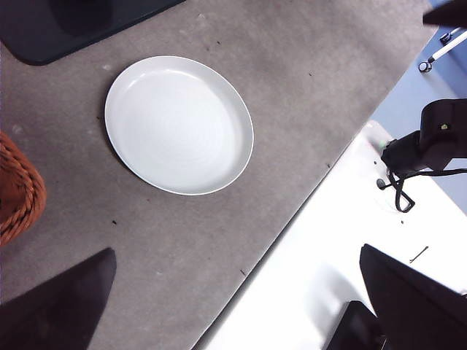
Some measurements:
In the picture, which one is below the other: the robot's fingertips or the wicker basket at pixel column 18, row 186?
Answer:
the robot's fingertips
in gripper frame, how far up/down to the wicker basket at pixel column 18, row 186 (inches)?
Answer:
down: 1.4 in
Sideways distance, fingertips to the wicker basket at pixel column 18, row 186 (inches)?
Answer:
left: 7.3 in
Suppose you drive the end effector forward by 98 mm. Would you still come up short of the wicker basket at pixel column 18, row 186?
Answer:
yes
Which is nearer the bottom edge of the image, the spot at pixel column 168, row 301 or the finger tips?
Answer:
the spot at pixel column 168, row 301
